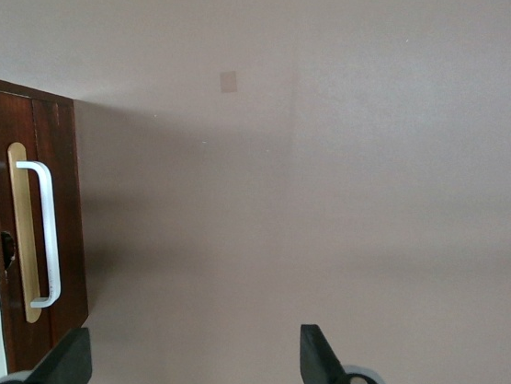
the 3d offset from hand to the white handle @ (46, 188) in hand frame
It needs 17.8 cm left, 2.7 cm up and 23.7 cm forward.
